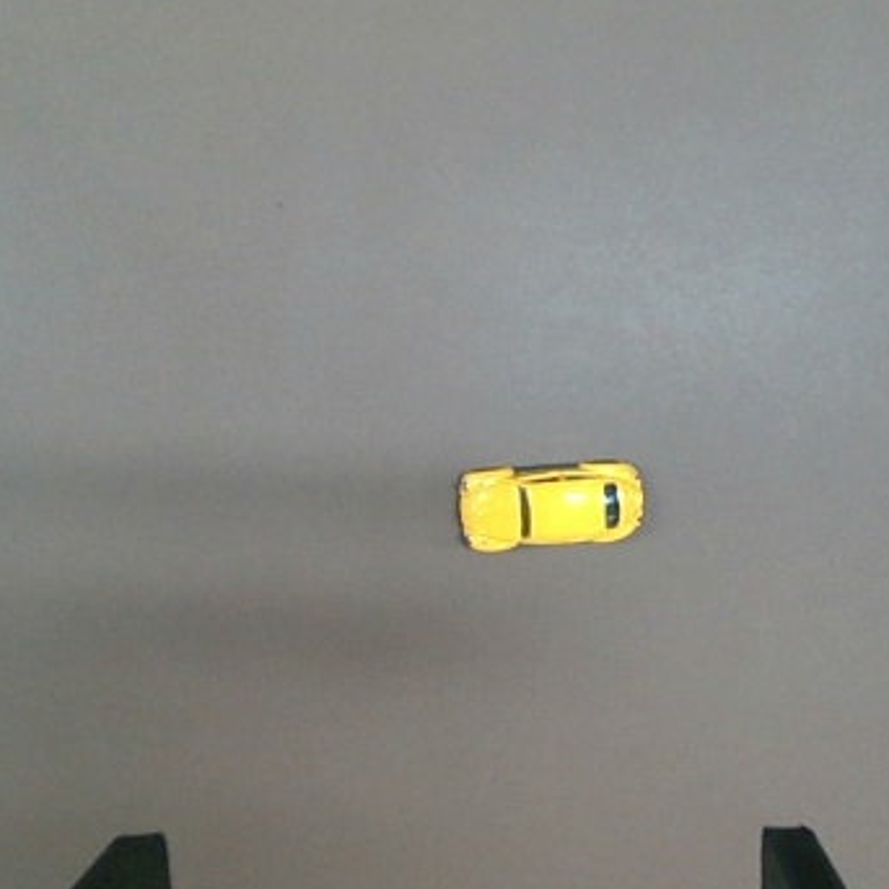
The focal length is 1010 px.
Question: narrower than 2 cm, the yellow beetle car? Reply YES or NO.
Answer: NO

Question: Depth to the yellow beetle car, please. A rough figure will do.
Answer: Looks like 57 cm.

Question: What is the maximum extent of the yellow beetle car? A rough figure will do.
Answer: Maybe 11 cm.

